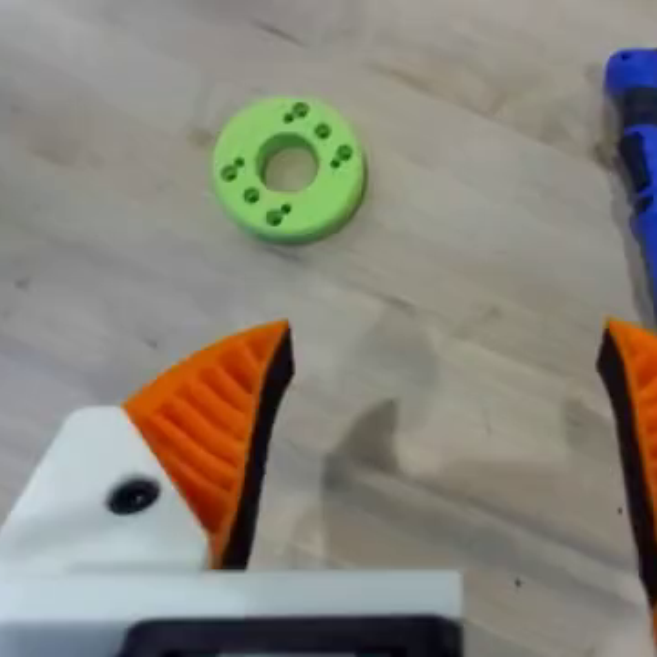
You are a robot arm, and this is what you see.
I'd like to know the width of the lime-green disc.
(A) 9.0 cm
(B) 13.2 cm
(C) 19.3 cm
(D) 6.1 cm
(A)
